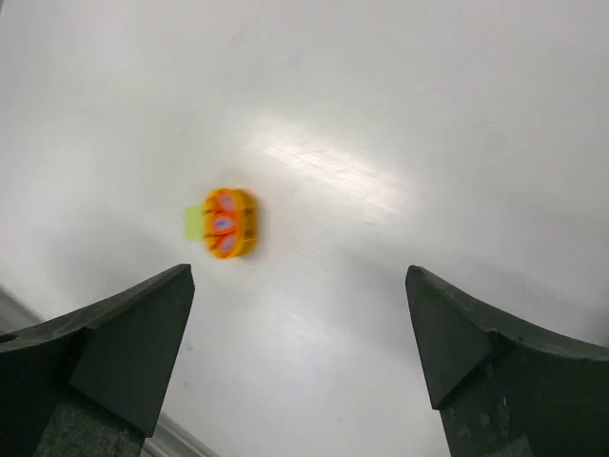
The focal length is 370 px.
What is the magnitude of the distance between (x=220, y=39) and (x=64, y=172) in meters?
0.235

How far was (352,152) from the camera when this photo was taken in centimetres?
32.0

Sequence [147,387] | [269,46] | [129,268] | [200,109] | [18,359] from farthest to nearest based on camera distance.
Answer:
[129,268] → [200,109] → [269,46] → [147,387] → [18,359]

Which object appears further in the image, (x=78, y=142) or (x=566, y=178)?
(x=78, y=142)

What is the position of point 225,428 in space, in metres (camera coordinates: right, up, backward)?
(-0.088, -0.204, -0.372)

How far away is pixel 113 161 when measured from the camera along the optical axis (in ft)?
1.297

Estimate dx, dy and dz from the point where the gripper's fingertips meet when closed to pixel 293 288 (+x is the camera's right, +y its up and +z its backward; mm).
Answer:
(-12, -38, -193)

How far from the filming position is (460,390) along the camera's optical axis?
0.095m

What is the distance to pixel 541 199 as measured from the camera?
0.916ft

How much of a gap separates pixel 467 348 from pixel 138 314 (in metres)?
0.088

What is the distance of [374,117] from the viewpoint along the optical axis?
313 millimetres

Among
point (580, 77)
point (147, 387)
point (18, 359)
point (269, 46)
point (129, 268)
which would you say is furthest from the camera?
point (129, 268)

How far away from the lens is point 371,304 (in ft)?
1.054

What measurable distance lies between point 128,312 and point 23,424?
0.115 ft

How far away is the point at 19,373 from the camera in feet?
0.204

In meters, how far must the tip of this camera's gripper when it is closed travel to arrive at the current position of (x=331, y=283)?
0.186

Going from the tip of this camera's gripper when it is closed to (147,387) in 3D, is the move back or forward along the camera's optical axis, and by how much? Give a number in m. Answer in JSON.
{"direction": "back", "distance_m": 0.039}

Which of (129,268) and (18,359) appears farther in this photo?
(129,268)

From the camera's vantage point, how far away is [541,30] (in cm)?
27.5

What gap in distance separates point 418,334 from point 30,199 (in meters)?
0.482

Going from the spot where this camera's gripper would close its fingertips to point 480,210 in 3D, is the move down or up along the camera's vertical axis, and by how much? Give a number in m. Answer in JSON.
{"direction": "up", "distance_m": 0.031}

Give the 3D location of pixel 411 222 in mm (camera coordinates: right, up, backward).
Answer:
(81, 3, -308)

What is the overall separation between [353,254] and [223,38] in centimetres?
23.7

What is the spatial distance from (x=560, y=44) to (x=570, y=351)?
11.47 inches

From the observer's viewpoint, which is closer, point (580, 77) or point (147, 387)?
point (147, 387)

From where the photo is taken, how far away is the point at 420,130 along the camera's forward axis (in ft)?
0.994

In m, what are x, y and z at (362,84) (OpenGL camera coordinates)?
(0.042, 0.120, -0.315)
